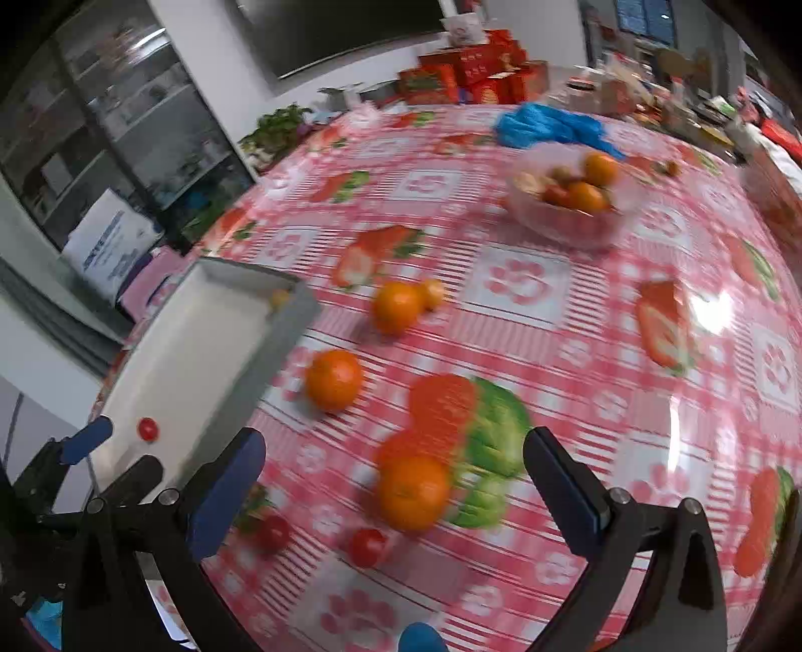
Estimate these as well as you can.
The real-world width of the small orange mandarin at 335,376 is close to 3.4 cm.
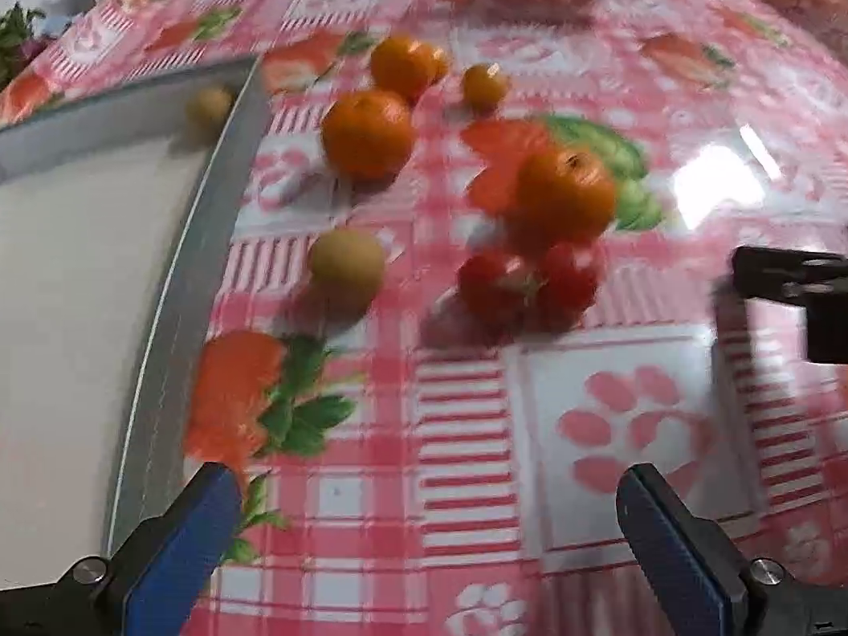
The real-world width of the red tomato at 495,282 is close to 2.3 cm.
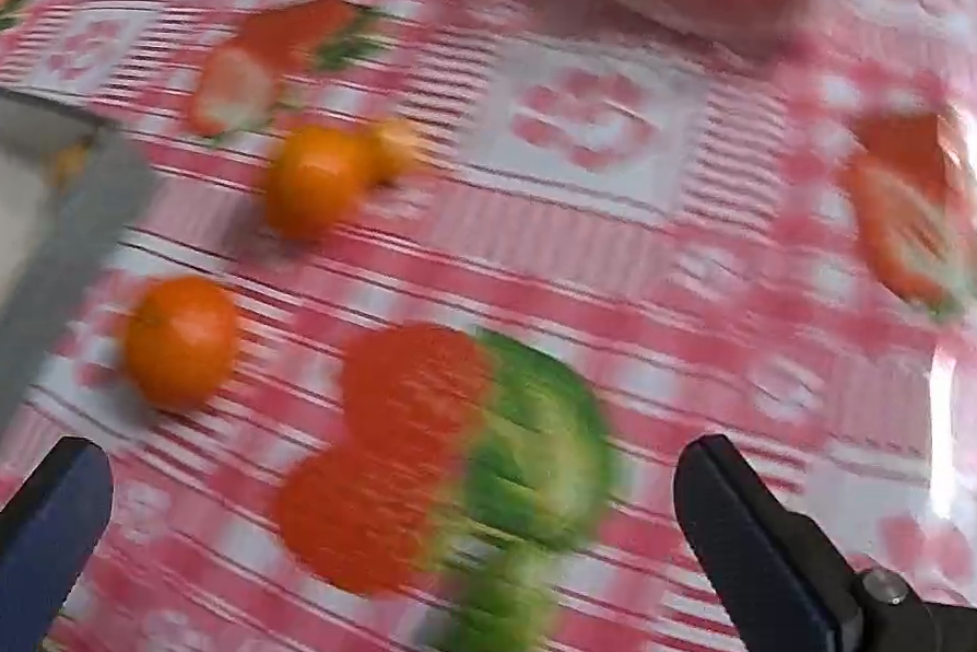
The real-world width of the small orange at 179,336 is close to 3.1 cm.
